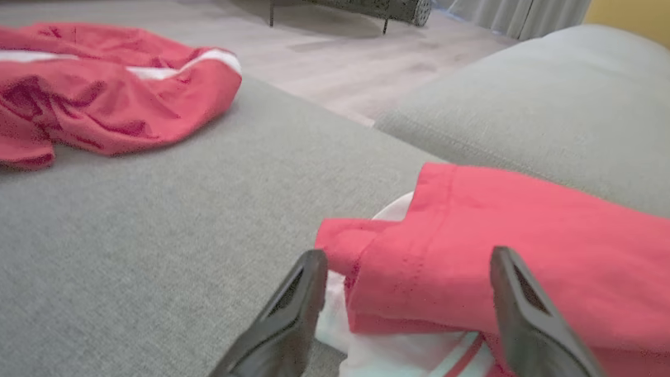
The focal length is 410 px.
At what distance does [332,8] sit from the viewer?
9.184 ft

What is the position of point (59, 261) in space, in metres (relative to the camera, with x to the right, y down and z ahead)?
(-0.129, 0.035, 0.210)

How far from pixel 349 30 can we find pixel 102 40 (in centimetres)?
210.1

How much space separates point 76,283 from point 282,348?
160mm

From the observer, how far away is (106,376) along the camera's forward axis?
16.4 cm

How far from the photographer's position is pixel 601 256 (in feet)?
0.406

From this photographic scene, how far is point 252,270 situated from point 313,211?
63 millimetres

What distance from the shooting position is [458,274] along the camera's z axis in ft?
0.401

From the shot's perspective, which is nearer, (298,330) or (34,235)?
(298,330)

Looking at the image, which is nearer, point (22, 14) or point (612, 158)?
point (612, 158)

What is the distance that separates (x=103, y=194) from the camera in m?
0.256

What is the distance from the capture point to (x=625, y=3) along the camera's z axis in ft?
6.959

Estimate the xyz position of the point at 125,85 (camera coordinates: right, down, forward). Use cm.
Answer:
(-14.4, -7.1, 31.6)

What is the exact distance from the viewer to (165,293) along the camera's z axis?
0.651 ft

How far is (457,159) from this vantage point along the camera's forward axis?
1.710 feet

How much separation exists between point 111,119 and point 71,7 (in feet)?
6.432

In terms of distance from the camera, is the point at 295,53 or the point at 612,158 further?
the point at 295,53

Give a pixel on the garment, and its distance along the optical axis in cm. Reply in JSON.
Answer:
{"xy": [598, 282], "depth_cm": 11.8}
